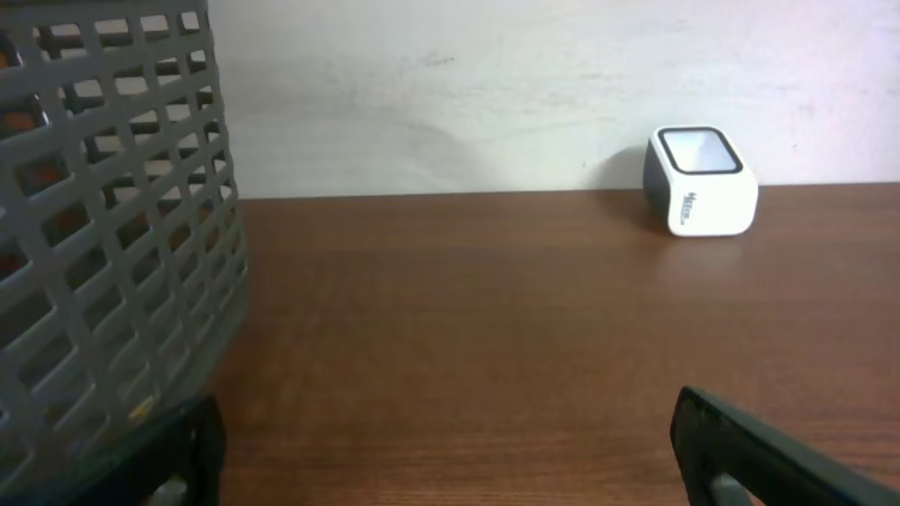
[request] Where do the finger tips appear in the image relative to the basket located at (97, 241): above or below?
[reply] below
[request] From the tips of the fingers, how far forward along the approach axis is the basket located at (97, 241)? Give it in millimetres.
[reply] 121 mm
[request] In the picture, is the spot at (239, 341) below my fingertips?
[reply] no
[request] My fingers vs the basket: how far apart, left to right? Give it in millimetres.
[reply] left 165 mm
